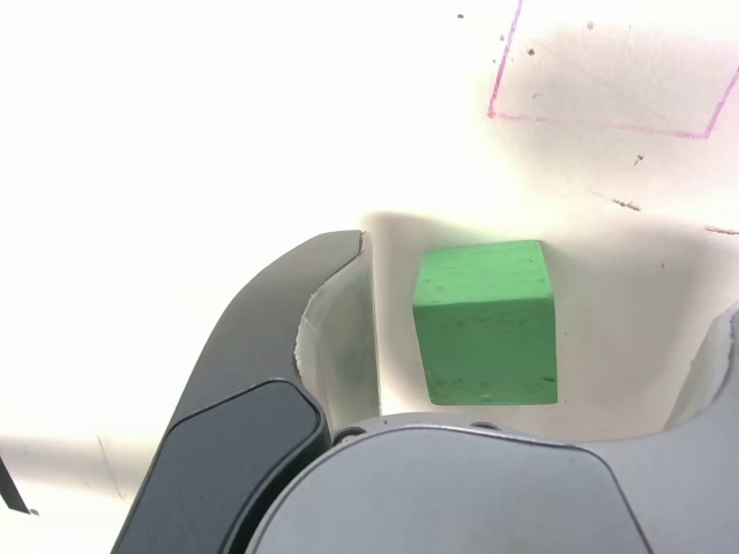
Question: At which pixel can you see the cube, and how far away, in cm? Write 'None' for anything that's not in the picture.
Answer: <486, 321>, 12.7 centimeters

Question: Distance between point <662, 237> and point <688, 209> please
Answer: 1.1 centimeters

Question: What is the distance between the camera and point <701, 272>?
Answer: 15.1 centimeters

